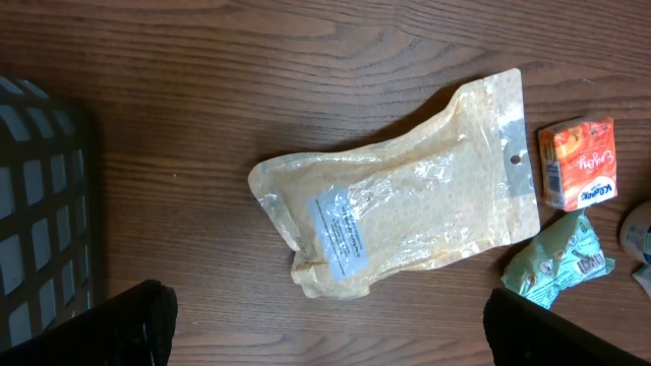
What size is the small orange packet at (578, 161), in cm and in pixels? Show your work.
Physical span: about 7.8 cm
Endpoints: (575, 120), (582, 208)
Span in pixels = sqrt((582 - 575)^2 + (208 - 120)^2) = 88 px
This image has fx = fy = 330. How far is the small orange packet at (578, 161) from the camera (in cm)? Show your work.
Depth = focal length * physical span / span in pixels = 330 * 7.8 / 88 = 29.2 cm
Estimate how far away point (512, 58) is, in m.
0.282
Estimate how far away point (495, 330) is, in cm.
9.0
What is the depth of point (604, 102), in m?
0.302
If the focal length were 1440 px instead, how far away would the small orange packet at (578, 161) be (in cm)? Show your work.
Depth = focal length * physical span / span in pixels = 1440 * 7.8 / 88 = 127.6 cm
